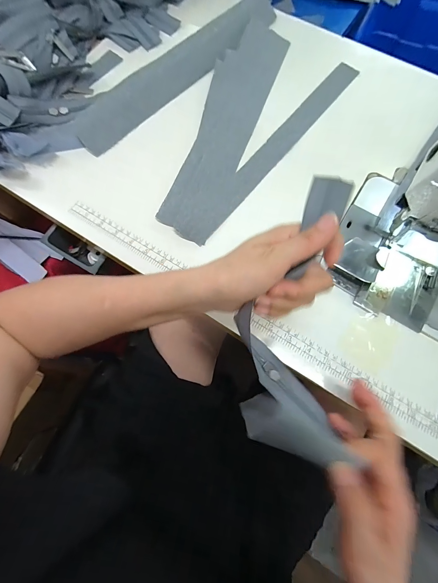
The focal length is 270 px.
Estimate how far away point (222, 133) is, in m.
0.399
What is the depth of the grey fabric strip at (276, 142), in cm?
39.8
